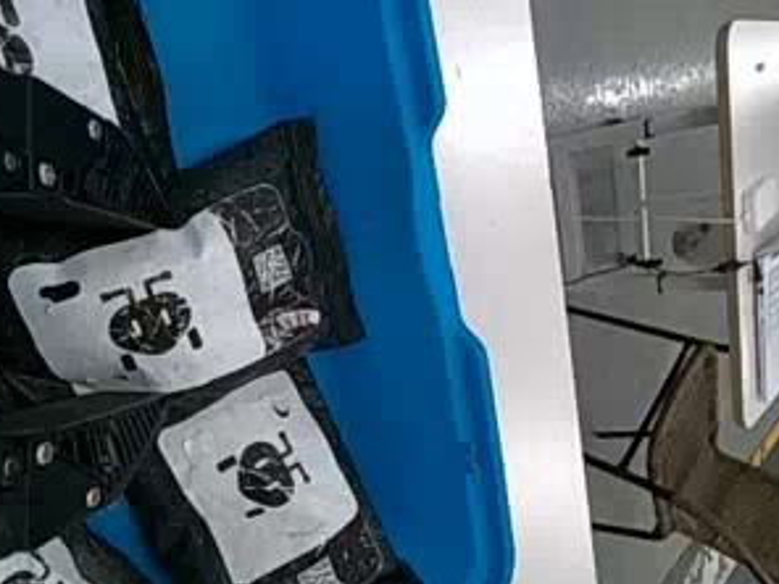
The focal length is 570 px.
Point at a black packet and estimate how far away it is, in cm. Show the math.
Position in the image: (246, 493)
Endpoints: (166, 566), (355, 467)
Apparent span = √((355 − 166)² + (566 − 467)²) = 213 px
Actual span ≈ 7.8 cm
Distance = focal length × actual span ÷ apparent span = 570 × 7.8 ÷ 213 = 20.9 cm
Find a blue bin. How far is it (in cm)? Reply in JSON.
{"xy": [267, 61], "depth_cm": 22.7}
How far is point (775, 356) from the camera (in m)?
0.906
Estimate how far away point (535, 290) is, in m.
0.382
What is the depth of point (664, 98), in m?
2.216
